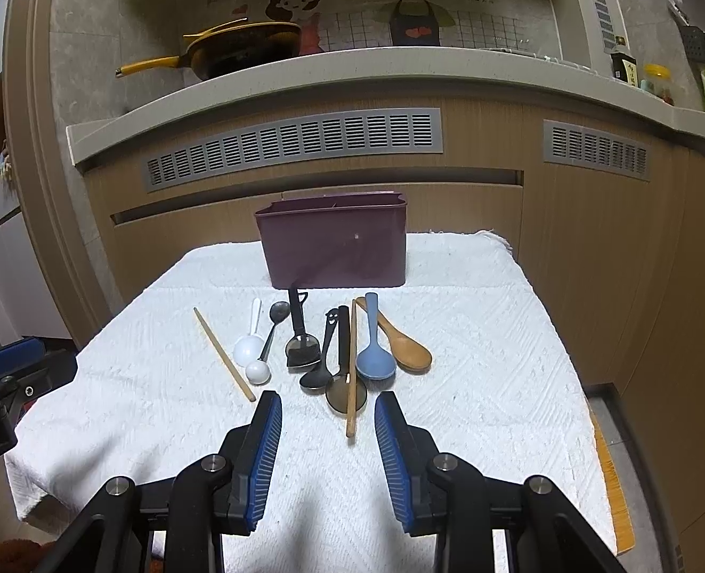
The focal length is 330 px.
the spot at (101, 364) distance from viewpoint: 12 inches
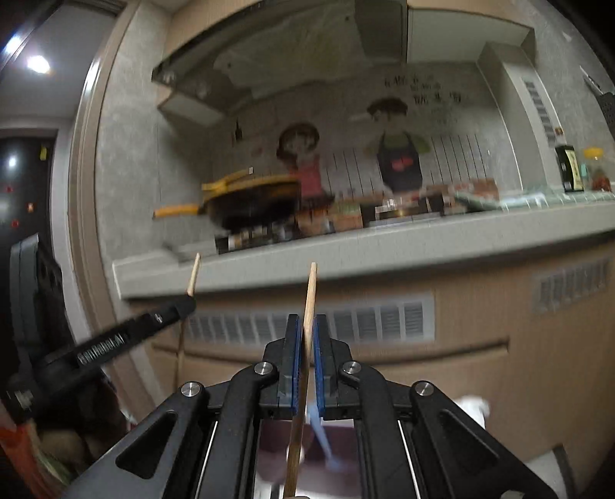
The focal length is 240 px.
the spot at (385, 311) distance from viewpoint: 14 inches
